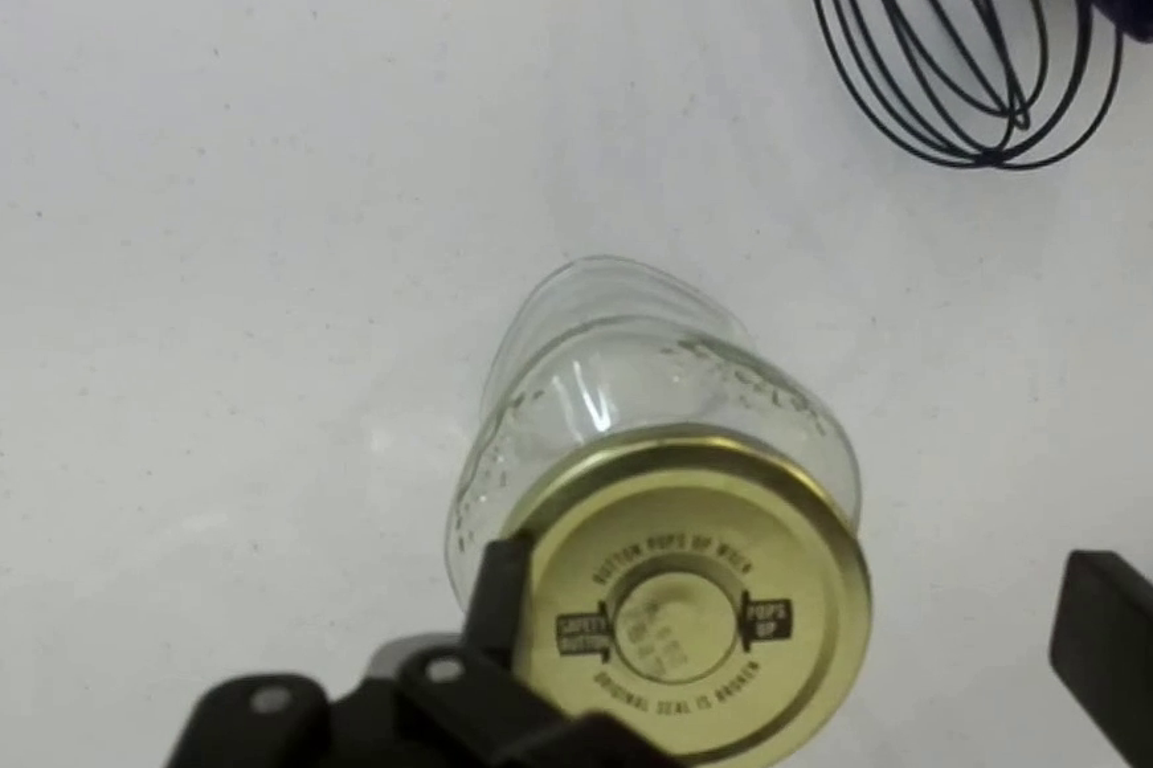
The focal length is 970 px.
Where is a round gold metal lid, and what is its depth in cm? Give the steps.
Position in the image: (698, 605)
Opposite edges: (515, 508), (856, 670)
Apparent size = sqrt((856 - 515)**2 + (670 - 508)**2) = 378 px
Actual size ~ 6.2 cm
Distance = focal length * actual size / apparent size = 970 * 6.2 / 378 = 15.9 cm
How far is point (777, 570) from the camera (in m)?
0.155
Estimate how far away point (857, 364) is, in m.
0.335
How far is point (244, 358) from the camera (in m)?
0.324
